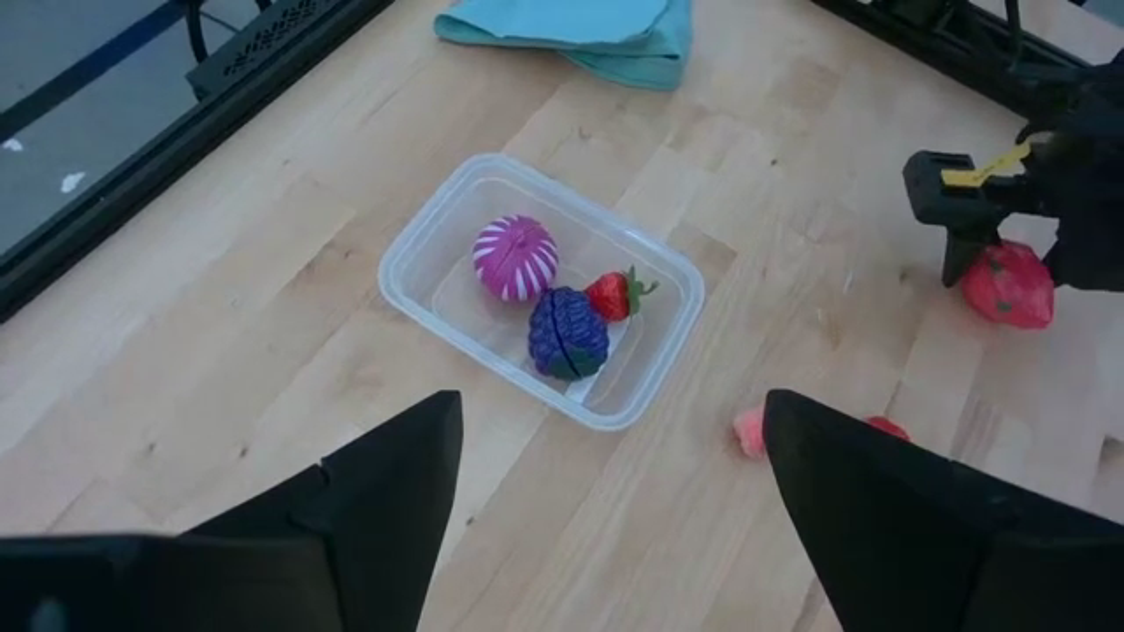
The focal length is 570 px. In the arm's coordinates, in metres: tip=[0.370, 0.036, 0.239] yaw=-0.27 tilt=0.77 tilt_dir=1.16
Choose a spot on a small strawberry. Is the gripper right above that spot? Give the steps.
Small strawberry: at (615, 292)
Going straight down, the gripper lands at: (526, 521)
Gap right in the image ≈ 0.049 m
Gap up in the image ≈ 0.136 m
Image right, in the arm's axes = (cos(yaw), sin(yaw)) = (cos(-0.27), sin(-0.27)) = (0.964, -0.267)
Image up, in the arm's axes = (-sin(yaw), cos(yaw)) = (0.267, 0.964)
Move = gap right × image right + gap up × image up = 0.049 × (0.964, -0.267) + 0.136 × (0.267, 0.964) = (0.084, 0.118) m
New position = tip + move = (0.370, 0.036) + (0.084, 0.118) = (0.454, 0.154) m
Length of the move = √(0.084² + 0.118²) = 0.145 m
Lined up (within 0.02 m)? 0.145 ≥ 0.02, so no
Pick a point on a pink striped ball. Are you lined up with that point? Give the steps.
Pink striped ball: at (513, 248)
Going straight down, the gripper lands at: (526, 521)
Gap right in the image ≈ -0.016 m
Gap up in the image ≈ 0.155 m
Image right, in the arm's axes = (cos(yaw), sin(yaw)) = (cos(-0.27), sin(-0.27)) = (0.964, -0.267)
Image up, in the arm's axes = (-sin(yaw), cos(yaw)) = (0.267, 0.964)
Move = gap right × image right + gap up × image up = -0.016 × (0.964, -0.267) + 0.155 × (0.267, 0.964) = (0.026, 0.154) m
New position = tip + move = (0.370, 0.036) + (0.026, 0.154) = (0.396, 0.190) m
Length of the move = √(0.026² + 0.154²) = 0.156 m
Lined up (within 0.02 m)? 0.156 ≥ 0.02, so no
